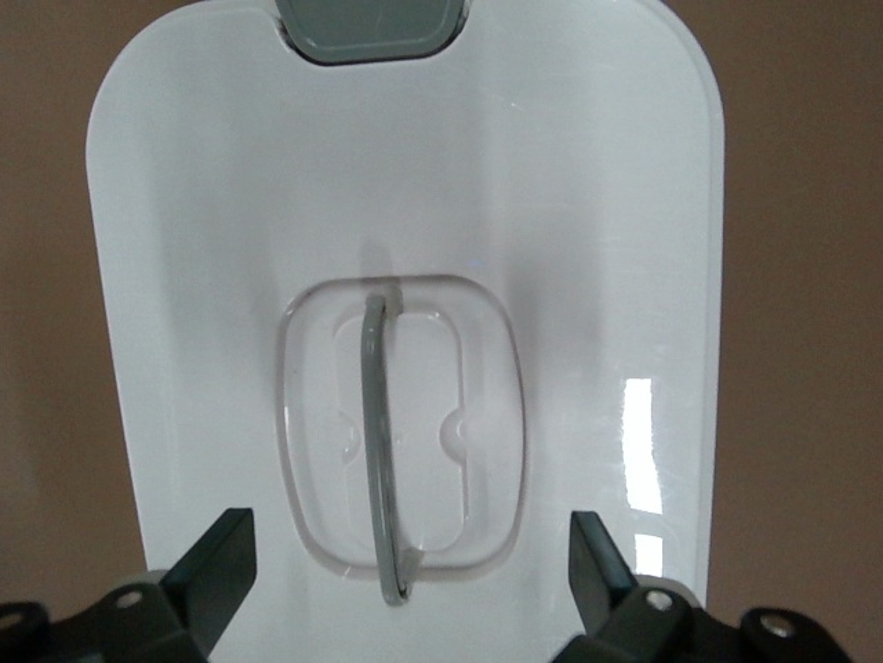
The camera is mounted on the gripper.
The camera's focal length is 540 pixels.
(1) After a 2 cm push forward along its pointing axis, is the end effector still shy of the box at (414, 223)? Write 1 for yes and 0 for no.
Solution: 1
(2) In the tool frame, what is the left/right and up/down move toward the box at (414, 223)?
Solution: left 0.1 cm, then up 10.0 cm
